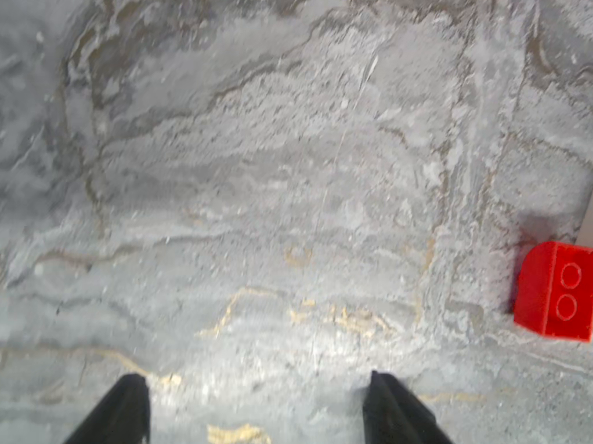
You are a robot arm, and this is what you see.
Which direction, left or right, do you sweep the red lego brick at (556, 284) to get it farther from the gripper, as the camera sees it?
right
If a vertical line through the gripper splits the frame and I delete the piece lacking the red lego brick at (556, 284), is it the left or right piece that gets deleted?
left
